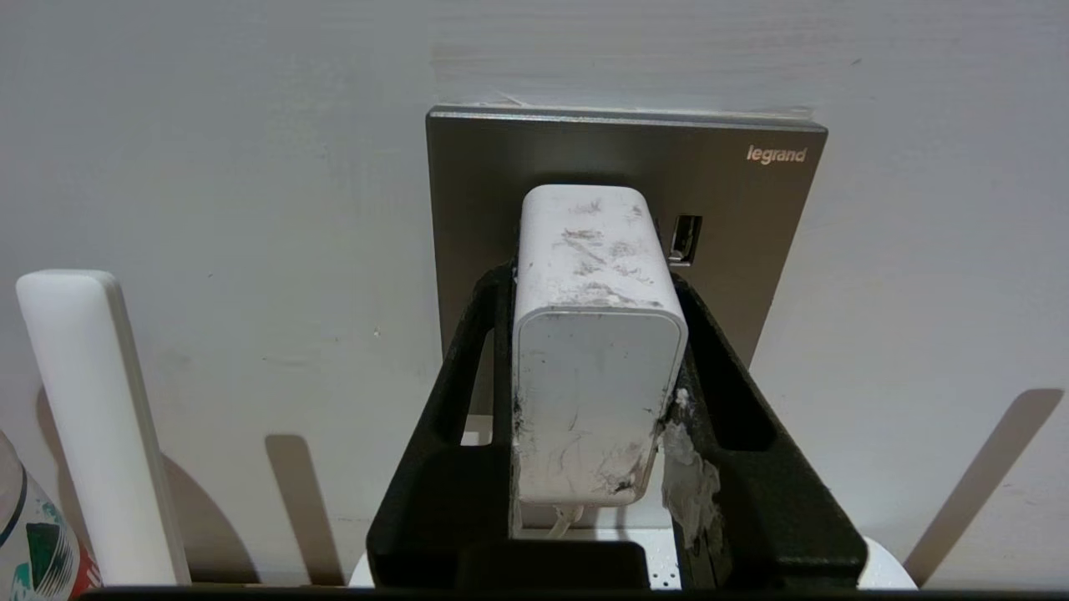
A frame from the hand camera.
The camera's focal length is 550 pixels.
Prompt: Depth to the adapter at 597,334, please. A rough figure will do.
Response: 4 inches

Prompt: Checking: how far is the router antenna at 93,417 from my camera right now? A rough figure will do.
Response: 4 inches

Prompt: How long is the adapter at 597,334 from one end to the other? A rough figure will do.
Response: 3 inches

